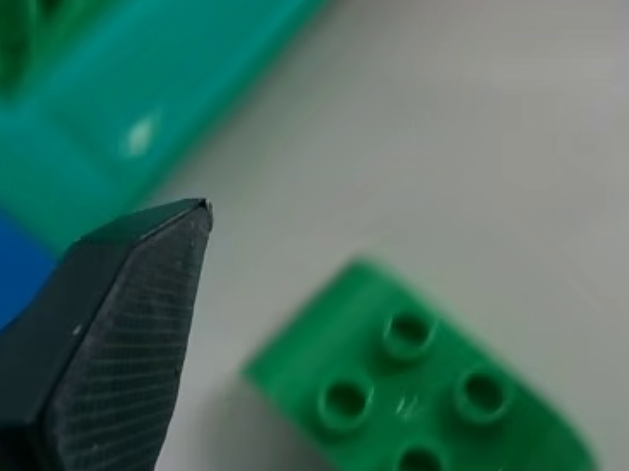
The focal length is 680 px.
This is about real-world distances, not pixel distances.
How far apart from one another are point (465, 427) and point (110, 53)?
9.0 centimetres

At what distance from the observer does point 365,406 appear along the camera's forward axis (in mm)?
115

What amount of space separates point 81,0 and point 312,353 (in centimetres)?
10.0

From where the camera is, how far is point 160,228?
0.280ft

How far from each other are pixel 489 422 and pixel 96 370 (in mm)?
69

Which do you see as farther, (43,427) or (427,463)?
(427,463)

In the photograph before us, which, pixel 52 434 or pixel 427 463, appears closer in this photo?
pixel 52 434

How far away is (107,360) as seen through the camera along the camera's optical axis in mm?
70

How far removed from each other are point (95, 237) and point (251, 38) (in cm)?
6.7

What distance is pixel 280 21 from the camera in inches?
5.36

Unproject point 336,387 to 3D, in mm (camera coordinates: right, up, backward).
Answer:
(4, -26, -118)

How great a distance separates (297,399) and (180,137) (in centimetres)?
5.3

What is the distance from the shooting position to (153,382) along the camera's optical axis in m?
0.082

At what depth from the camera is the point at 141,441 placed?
79mm

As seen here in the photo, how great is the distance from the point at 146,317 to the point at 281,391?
46 millimetres

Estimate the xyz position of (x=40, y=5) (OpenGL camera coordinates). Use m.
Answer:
(-0.064, 0.054, -0.163)

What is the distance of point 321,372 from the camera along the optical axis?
12.1 cm

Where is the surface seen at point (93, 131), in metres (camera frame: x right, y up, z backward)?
(-0.039, 0.019, -0.123)

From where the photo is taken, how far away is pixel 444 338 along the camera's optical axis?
120 mm

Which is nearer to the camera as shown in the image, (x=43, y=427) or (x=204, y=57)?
(x=43, y=427)

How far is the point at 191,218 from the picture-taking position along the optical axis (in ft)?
0.323
